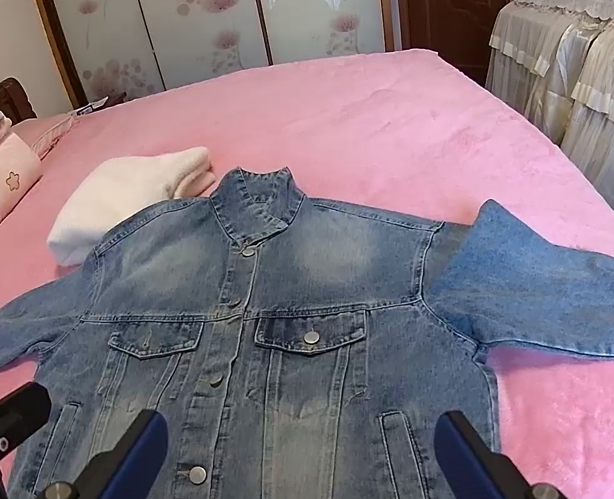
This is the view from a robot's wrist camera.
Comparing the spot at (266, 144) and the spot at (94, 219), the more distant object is the spot at (266, 144).
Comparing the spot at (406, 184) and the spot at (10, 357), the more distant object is the spot at (406, 184).
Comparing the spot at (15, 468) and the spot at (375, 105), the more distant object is the spot at (375, 105).
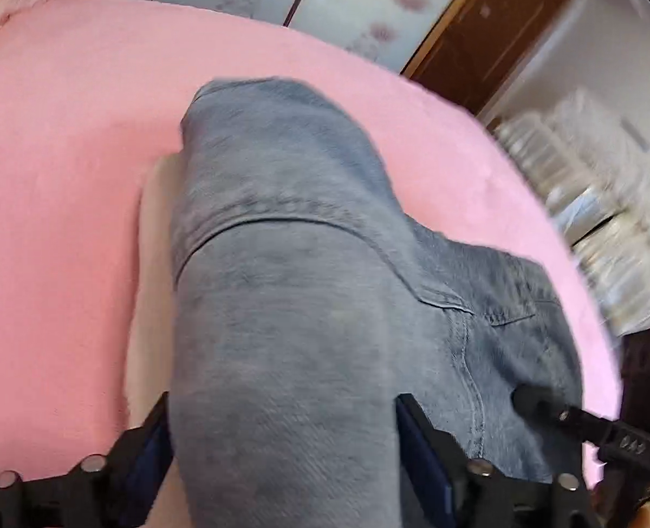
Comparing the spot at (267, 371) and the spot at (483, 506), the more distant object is the spot at (267, 371).
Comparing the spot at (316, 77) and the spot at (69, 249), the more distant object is the spot at (316, 77).
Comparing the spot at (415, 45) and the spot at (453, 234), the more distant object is the spot at (415, 45).
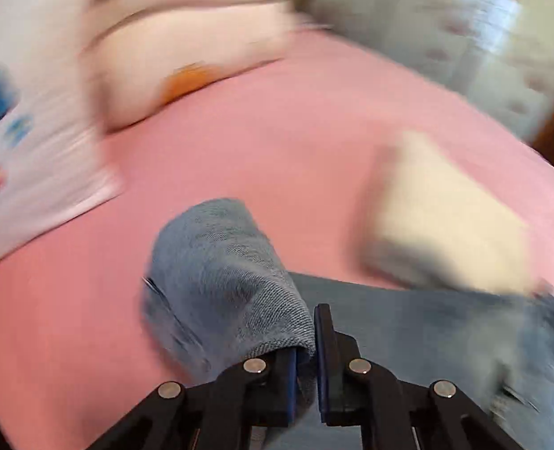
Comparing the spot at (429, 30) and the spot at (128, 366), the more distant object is the spot at (429, 30).
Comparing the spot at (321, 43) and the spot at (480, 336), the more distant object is the spot at (321, 43).
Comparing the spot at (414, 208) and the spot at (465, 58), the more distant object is the spot at (465, 58).
